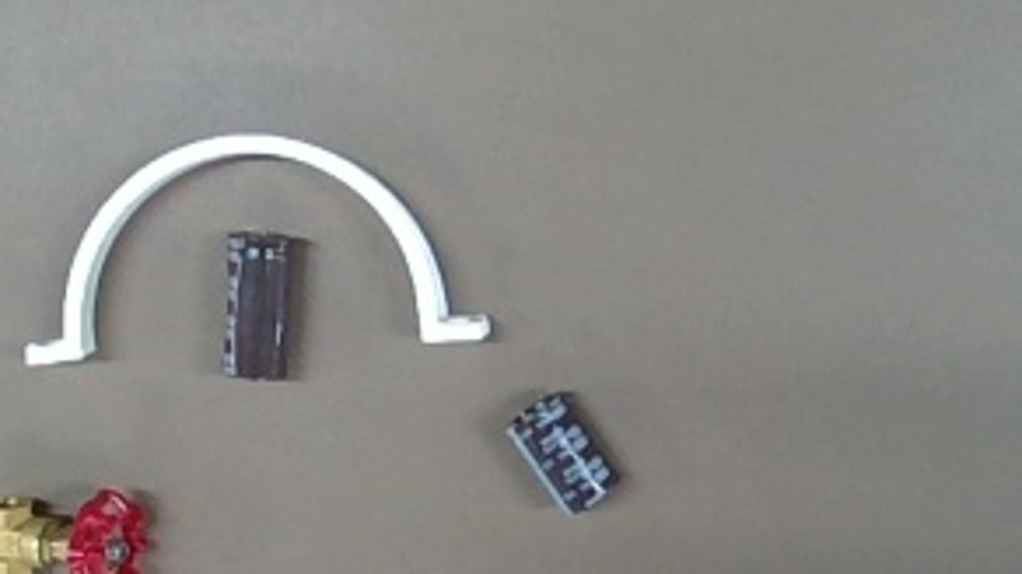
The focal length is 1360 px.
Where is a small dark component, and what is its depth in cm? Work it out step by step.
Location: (551, 428)
Opposite edges: (531, 403), (597, 506)
Size in pixels = √((597 − 531)² + (506 − 403)²) = 122 px
True size ≈ 5.2 cm
Depth = focal length × true size / size in pixels = 1360 × 5.2 / 122 = 58.0 cm
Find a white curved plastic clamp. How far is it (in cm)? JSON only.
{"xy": [442, 330], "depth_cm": 57.1}
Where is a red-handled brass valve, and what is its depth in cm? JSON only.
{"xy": [99, 544], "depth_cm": 58.2}
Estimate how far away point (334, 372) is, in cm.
60.3
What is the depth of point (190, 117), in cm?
58.9
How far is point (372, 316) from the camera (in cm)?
59.8
